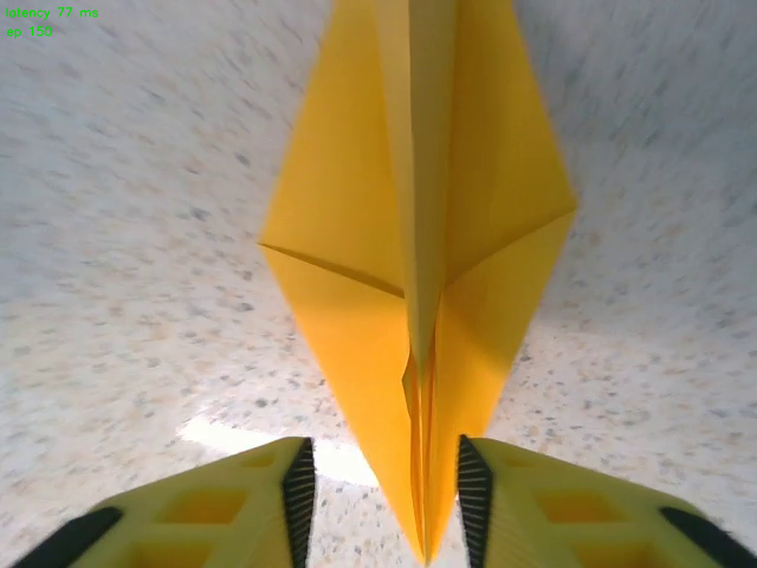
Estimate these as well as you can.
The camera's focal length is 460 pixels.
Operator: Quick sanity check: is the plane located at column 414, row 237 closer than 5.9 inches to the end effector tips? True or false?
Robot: True
